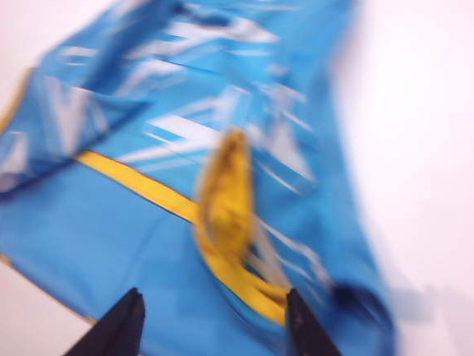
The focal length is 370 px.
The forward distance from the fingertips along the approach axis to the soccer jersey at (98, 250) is 0.167 metres.
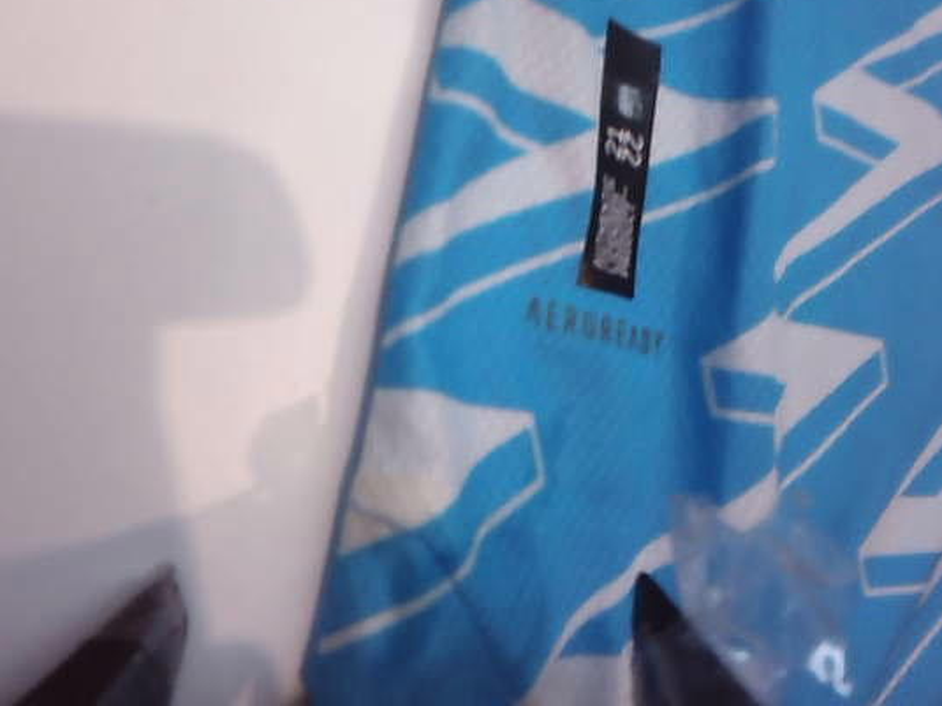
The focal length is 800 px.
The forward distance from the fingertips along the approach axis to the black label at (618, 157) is 0.077 metres.
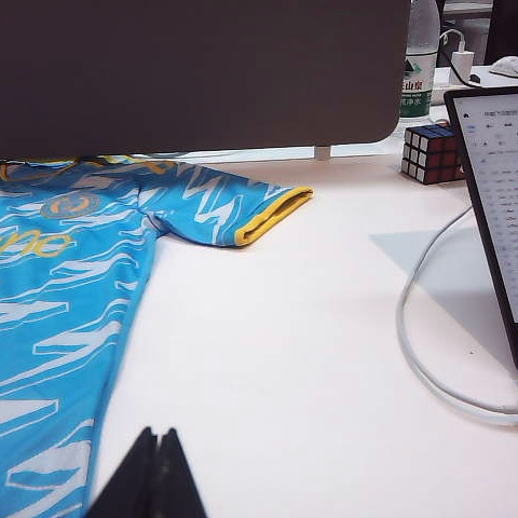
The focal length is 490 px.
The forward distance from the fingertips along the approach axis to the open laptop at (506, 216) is 0.261 metres.
